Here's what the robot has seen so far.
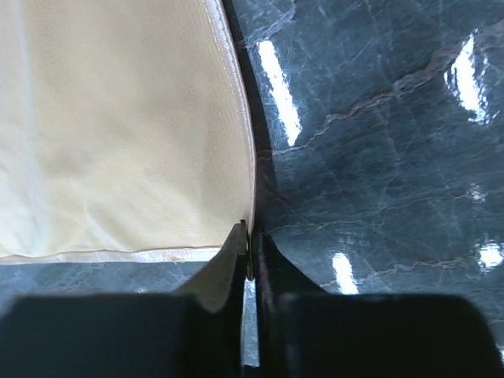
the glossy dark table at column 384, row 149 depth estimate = 4.4 inches
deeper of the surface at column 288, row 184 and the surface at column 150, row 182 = the surface at column 150, row 182
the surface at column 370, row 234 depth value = 5.2 inches
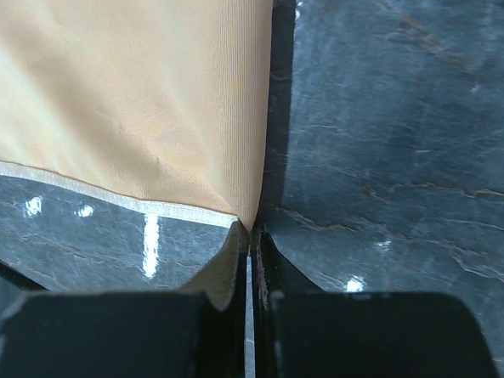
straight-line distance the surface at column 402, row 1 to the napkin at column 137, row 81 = 4.2 inches
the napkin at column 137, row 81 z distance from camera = 5.7 inches
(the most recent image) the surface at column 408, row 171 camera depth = 4.6 inches
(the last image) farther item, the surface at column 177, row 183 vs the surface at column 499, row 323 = the surface at column 177, row 183
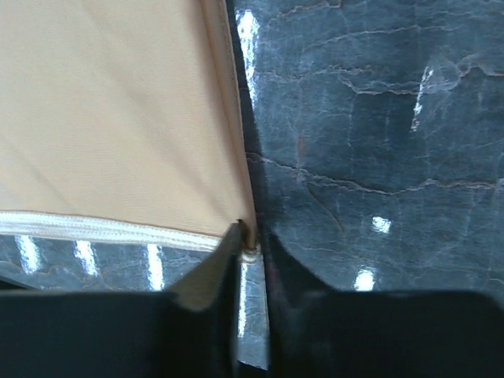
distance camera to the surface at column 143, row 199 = 6.9 inches
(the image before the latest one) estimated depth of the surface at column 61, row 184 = 8.0 inches
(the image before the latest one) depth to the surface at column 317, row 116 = 4.8 inches
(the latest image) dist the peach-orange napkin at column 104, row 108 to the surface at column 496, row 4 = 6.1 inches
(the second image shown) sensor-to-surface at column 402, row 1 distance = 3.8 inches
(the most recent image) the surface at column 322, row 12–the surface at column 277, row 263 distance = 3.4 inches
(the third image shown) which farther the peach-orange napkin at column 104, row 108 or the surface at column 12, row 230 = the surface at column 12, row 230
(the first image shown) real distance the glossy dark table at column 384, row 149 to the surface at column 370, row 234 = 1.5 inches
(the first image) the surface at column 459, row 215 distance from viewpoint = 4.5 inches
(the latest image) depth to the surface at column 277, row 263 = 3.8 inches
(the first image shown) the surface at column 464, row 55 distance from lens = 3.6 inches
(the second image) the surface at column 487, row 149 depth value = 4.1 inches
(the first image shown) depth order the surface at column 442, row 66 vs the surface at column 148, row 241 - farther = the surface at column 148, row 241
